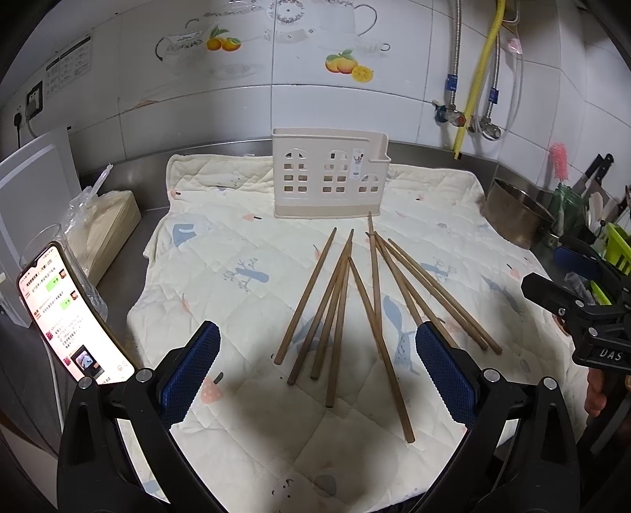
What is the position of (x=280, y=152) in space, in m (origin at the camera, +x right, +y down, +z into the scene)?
(-0.055, -0.153, 0.335)

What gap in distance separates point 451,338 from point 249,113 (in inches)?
19.36

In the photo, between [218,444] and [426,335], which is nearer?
[426,335]

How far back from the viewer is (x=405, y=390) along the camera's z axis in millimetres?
192

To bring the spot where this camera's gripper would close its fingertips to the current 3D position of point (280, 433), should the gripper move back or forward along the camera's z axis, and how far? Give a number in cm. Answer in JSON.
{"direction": "forward", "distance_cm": 2.8}

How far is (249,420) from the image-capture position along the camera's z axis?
16.4 cm

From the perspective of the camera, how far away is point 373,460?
14.1 cm

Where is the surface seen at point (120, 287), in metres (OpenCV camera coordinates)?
(-0.290, 0.048, 0.268)

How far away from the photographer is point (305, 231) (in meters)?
0.381

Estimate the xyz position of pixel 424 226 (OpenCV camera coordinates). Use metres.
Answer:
(0.197, -0.053, 0.418)

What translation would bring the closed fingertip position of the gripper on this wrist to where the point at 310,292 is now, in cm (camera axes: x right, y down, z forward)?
(-0.8, 0.9, 15.5)

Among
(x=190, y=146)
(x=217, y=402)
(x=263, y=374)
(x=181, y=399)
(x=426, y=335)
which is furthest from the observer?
(x=190, y=146)

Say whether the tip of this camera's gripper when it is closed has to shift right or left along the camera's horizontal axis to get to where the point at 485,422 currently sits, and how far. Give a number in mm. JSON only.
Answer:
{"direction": "right", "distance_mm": 46}

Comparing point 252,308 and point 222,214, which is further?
point 222,214

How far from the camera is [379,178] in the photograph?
38.9cm

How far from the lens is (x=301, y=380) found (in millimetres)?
200

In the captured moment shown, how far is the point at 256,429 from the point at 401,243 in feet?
1.063

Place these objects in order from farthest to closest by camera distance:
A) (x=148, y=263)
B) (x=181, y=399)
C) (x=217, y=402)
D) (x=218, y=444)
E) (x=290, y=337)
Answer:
1. (x=148, y=263)
2. (x=290, y=337)
3. (x=217, y=402)
4. (x=218, y=444)
5. (x=181, y=399)

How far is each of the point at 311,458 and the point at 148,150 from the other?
571 millimetres

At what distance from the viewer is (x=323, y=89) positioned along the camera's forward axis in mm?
394

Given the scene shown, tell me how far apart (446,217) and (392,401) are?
1.312 feet

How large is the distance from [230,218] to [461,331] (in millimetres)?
385

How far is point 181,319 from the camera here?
0.765ft

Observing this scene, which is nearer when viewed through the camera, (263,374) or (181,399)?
(181,399)

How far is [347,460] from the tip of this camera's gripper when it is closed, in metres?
0.132

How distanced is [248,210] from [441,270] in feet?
1.095

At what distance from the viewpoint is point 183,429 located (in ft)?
0.476
